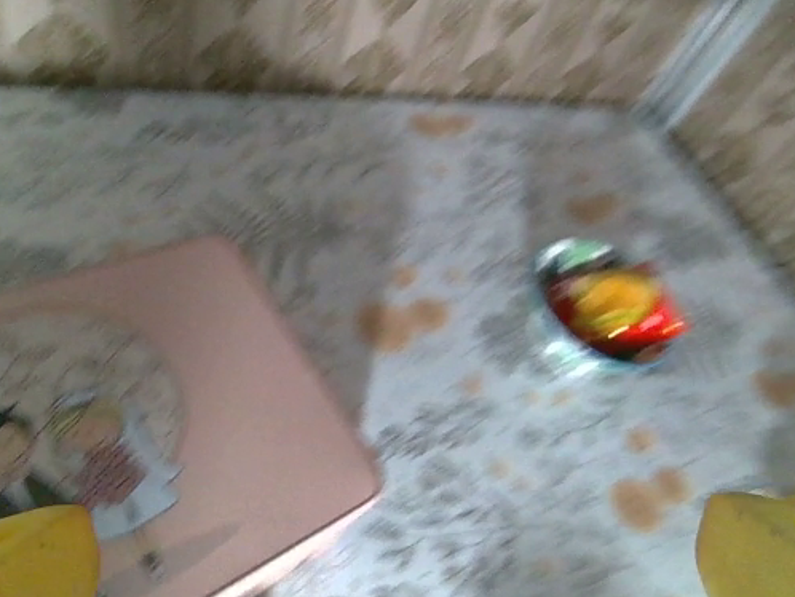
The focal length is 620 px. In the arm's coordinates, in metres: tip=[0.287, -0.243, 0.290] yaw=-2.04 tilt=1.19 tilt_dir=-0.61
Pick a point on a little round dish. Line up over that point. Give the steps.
Little round dish: pixel (605, 308)
Where the gripper would land: below the image
Error right in the image: about 0.245 m
Error up in the image: about 0.275 m
Image right, in the arm's axes = (cos(yaw), sin(yaw)) = (cos(-2.04), sin(-2.04)) = (-0.452, -0.892)
Image up, in the arm's axes = (-sin(yaw), cos(yaw)) = (0.892, -0.452)
Move = error right * image right + error up * image up = 0.245 * (-0.452, -0.892) + 0.275 * (0.892, -0.452) = (0.135, -0.343) m
Target = tip + move = (0.287, -0.243) + (0.135, -0.343) = (0.422, -0.586) m
Length of the move = sqrt(0.135^2 + (-0.343)^2) = 0.369 m
Lined up before the move (within 0.02 m)? 0.369 >= 0.02, so no
